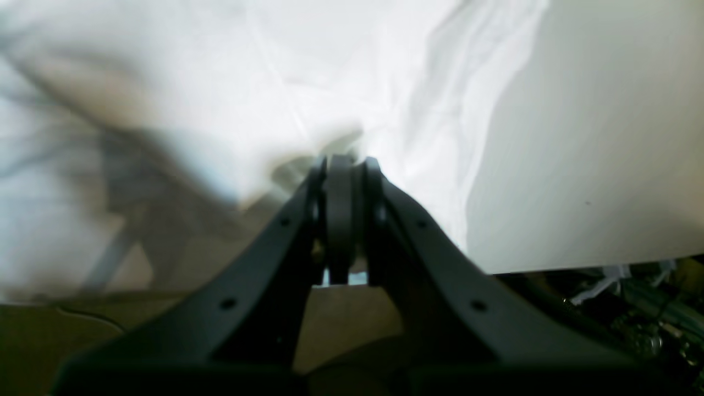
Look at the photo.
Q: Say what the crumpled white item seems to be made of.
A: Fabric
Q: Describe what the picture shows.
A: A blurry close-up shows dark gripper fingers over crumpled white fabric on a pale surface, with dark clutter and what look like cables beyond the edge.
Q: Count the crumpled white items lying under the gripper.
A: Apparently one
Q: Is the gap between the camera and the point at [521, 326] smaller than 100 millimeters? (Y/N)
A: Y
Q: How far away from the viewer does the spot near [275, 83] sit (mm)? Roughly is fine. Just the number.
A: 143
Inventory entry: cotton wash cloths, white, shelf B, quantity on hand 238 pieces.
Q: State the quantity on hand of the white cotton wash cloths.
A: There are 238 pieces on hand.
